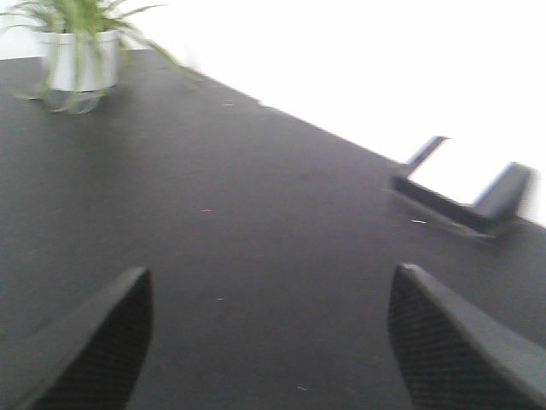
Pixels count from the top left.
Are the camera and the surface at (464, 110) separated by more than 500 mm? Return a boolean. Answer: true
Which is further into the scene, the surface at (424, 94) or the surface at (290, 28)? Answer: surface at (290, 28)
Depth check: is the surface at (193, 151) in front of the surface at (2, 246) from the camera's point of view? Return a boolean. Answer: false
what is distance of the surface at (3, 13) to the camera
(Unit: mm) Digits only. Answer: 1036
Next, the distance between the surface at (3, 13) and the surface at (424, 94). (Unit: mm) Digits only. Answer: 1009
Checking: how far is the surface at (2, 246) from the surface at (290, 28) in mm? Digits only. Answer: 660
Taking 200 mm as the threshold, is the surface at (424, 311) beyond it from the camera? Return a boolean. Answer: false
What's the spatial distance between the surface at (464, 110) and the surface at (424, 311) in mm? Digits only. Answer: 589
